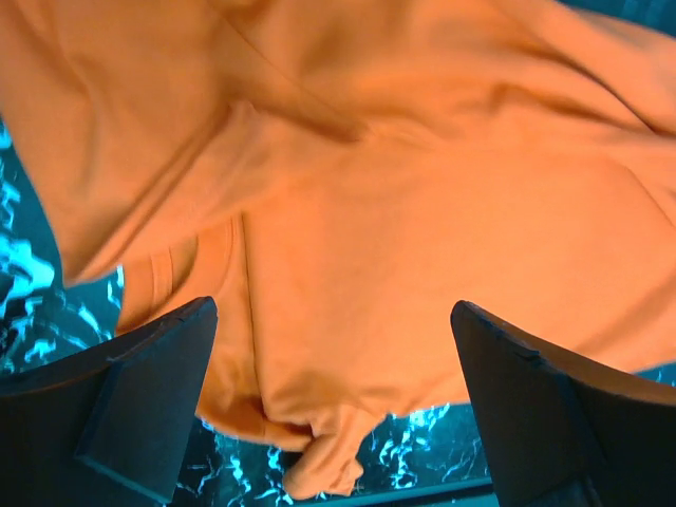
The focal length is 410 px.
> Who's closer to the camera, the point at (228, 216) or the point at (604, 190)?
The point at (228, 216)
> At what distance from the camera does the point at (173, 361) appear?
Approximately 11.2 cm
> How far is the point at (173, 361) from the point at (228, 216)?
Approximately 12.4 cm
> Depth reading at the point at (637, 247)?
Approximately 31.2 cm
